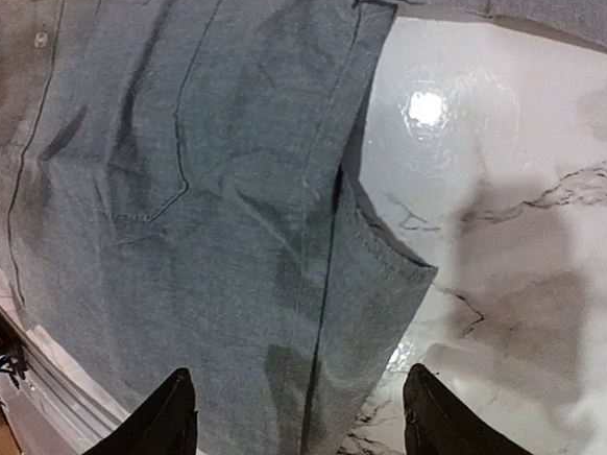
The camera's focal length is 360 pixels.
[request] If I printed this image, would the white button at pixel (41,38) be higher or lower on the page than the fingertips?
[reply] higher
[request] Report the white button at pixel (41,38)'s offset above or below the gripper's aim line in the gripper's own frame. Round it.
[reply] up: 4 inches
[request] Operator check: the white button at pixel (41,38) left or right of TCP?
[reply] left
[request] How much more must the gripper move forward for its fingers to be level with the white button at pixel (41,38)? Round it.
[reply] 6 inches
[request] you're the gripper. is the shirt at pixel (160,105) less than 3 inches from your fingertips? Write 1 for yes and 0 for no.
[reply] 0
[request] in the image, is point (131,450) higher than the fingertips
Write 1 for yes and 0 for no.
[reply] 0
